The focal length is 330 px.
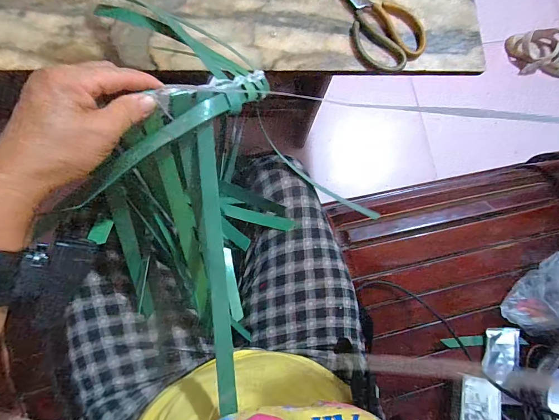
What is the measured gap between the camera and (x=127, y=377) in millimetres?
406

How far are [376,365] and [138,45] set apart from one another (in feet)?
2.158

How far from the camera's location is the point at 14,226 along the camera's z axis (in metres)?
0.236

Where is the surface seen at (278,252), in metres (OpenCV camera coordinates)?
(0.001, 0.057, 0.445)

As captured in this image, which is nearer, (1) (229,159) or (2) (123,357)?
(2) (123,357)

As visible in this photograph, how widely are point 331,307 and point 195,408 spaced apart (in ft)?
0.634

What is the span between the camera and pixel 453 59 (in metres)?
0.487

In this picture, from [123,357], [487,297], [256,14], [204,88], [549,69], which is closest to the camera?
[204,88]

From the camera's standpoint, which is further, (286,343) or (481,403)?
(481,403)

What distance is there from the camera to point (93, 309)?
420 millimetres

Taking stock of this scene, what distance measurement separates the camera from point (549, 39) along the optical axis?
3.219 feet

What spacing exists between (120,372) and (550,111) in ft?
4.667

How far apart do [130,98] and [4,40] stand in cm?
30.4

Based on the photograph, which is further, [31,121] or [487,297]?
[487,297]

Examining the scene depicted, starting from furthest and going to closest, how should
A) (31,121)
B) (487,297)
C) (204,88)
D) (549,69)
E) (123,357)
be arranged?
(549,69), (487,297), (123,357), (204,88), (31,121)

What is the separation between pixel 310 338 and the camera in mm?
422

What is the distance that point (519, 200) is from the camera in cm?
55.7

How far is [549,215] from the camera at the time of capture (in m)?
0.556

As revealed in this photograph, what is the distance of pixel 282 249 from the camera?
444 millimetres

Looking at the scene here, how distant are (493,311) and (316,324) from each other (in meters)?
0.363

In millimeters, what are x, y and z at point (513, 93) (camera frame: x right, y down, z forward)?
(790, -390, 1068)

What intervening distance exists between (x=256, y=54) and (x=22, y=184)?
0.334 metres

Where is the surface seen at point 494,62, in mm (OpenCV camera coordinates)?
(727, -495, 1073)
